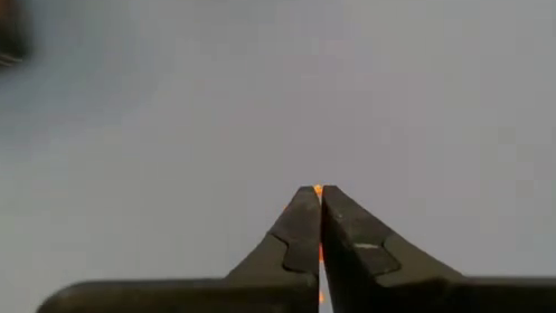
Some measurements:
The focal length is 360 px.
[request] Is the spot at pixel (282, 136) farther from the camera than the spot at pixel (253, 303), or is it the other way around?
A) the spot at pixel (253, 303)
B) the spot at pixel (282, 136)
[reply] B
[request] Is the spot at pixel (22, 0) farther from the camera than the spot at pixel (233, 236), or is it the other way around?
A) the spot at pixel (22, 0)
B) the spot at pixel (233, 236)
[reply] A
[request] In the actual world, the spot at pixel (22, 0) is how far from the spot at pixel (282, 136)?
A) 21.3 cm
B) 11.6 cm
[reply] A
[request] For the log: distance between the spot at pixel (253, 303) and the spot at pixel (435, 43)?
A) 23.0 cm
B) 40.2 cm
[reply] A
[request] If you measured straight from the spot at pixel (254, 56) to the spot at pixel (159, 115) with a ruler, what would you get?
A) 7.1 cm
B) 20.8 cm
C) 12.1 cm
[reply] A
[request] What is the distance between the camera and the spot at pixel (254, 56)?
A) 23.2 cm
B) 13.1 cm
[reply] A
